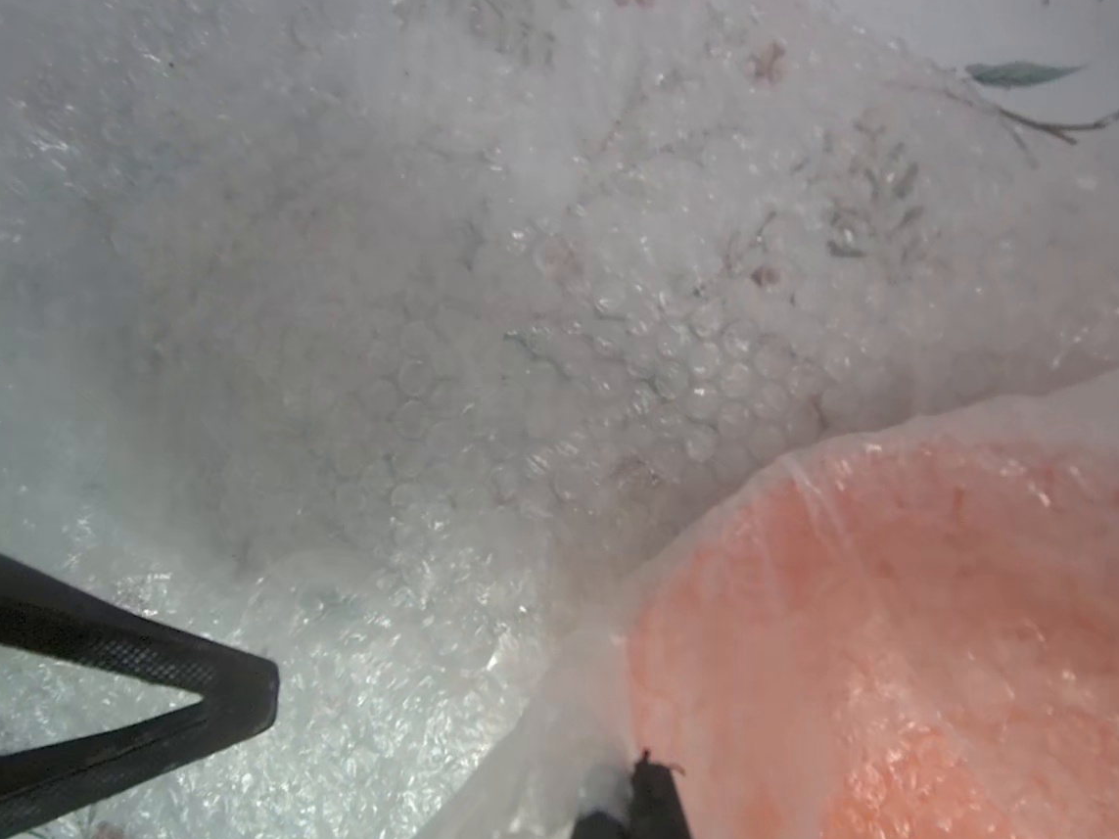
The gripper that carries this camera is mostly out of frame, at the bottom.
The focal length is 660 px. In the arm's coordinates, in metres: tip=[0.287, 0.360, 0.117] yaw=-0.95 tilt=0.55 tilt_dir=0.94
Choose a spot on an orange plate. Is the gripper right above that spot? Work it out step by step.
Orange plate: pixel (1022, 722)
Where the gripper would land: (697, 644)
Offset right in the image ≈ 0.084 m
Offset up in the image ≈ -0.013 m
Image right, in the arm's axes = (cos(yaw), sin(yaw)) = (cos(-0.95), sin(-0.95)) = (0.582, -0.813)
Image up, in the arm's axes = (-sin(yaw), cos(yaw)) = (0.813, 0.582)
Move = offset right * image right + offset up * image up = 0.084 * (0.582, -0.813) + (-0.013) * (0.813, 0.582) = (0.038, -0.076) m
New position = tip + move = (0.287, 0.360) + (0.038, -0.076) = (0.325, 0.284) m
Distance to move = sqrt(0.038^2 + (-0.076)^2) = 0.085 m
Lined up (within 0.02 m)? 0.085 >= 0.02, so no
